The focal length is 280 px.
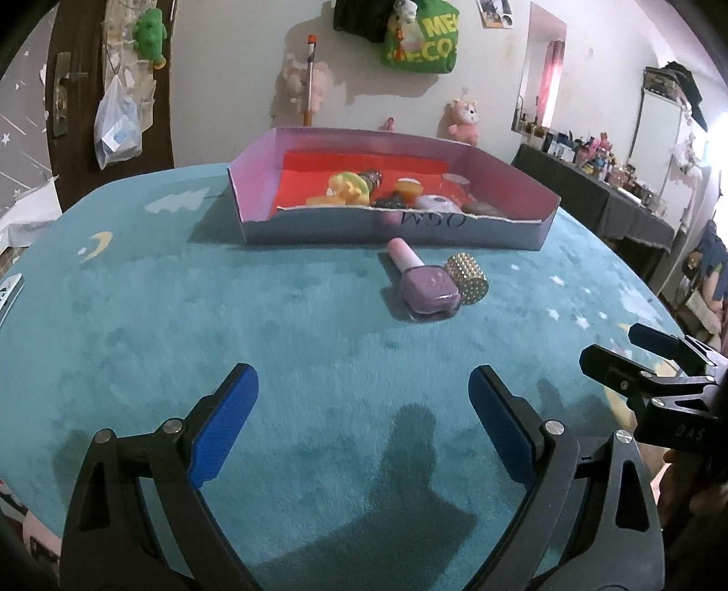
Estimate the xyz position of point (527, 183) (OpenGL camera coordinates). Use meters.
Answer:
(0.203, 0.130, -0.284)

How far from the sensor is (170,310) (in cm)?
15.7

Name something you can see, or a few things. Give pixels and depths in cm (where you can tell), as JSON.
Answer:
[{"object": "shallow cardboard box", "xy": [317, 225], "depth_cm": 21.1}, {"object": "gold studded cylinder", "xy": [466, 279], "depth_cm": 18.1}, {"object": "dark cluttered side table", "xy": [614, 191]}, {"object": "purple nail-polish bottle", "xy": [425, 283], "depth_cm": 17.5}, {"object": "teal rug", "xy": [181, 318], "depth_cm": 15.3}]

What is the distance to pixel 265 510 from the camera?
0.082 m

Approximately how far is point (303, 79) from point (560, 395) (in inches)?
49.43

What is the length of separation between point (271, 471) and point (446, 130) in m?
1.483

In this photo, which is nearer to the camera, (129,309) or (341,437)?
(341,437)

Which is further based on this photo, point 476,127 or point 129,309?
point 476,127

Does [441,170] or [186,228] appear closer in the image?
[186,228]

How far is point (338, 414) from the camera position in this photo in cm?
12.3

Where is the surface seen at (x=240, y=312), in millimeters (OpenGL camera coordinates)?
(-76, -14, -165)

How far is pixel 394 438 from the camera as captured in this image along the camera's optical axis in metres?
0.115

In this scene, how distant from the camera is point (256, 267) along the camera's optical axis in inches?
7.94

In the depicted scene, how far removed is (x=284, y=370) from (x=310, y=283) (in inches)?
2.86

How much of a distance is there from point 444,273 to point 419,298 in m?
0.031

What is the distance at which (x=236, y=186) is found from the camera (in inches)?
7.51

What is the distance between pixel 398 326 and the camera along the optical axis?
0.559 feet

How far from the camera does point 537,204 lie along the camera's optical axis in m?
0.271
